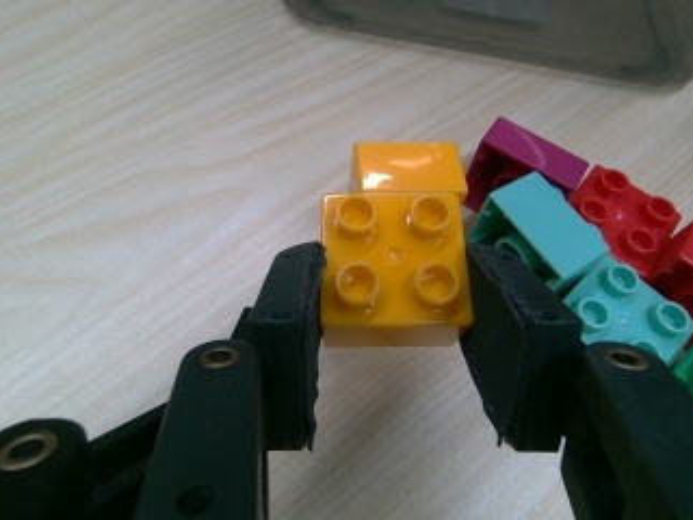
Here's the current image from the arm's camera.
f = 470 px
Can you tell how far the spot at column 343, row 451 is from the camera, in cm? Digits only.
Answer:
12.8
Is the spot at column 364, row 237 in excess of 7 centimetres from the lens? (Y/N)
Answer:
Y
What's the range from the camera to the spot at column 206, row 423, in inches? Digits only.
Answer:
2.3
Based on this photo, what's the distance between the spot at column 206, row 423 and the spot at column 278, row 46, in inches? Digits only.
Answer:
7.4
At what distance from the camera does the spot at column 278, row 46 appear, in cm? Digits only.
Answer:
20.7
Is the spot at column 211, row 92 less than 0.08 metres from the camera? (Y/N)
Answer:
N
